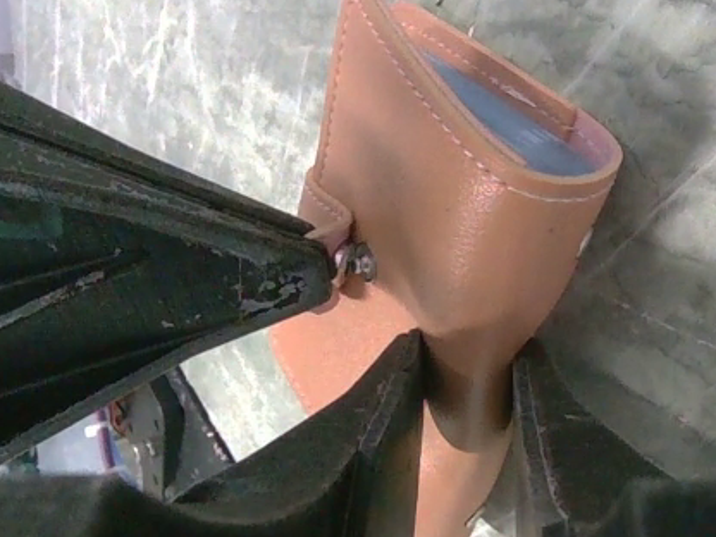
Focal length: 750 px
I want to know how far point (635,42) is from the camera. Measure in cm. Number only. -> 11.7
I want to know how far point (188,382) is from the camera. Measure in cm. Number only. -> 37.3
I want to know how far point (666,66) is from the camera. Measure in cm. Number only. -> 11.3
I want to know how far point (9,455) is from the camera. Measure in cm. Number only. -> 14.0
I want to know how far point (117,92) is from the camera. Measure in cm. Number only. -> 38.7
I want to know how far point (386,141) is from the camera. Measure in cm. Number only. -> 13.5
